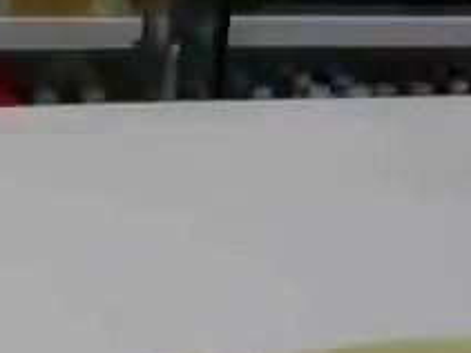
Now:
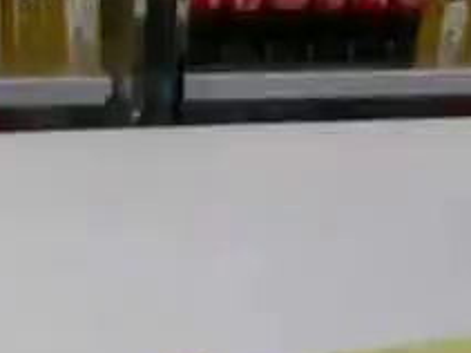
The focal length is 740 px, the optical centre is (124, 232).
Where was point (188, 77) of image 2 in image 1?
[234, 20]
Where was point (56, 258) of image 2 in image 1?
[82, 336]
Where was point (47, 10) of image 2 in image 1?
out of view
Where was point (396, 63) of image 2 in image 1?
out of view
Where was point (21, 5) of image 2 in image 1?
out of view
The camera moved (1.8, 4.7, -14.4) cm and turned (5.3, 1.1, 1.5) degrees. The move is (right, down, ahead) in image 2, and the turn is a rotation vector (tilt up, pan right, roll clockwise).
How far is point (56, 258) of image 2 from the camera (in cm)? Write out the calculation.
Match in image 1: (82, 336)
Lens distortion: small
Without the rotation = (82, 336) rotated by (-5.3, -1.1, -1.5) degrees = (71, 408)
Shift in y = 408 - 258 = 150 px
Pixels from centre = 408 - 232 = 176 px
Depth = (focal length * move down - pixels from centre * move ahead) / shift = (740 * 4.7 - 176 * (-14.4)) / 150 = (3478 - (-2534.4)) / 150 = 6012.4 / 150 = 40.1 cm
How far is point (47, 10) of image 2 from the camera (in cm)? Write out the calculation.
Match in image 1: out of view, so can't triangulate
Depth ~ 107.5 cm
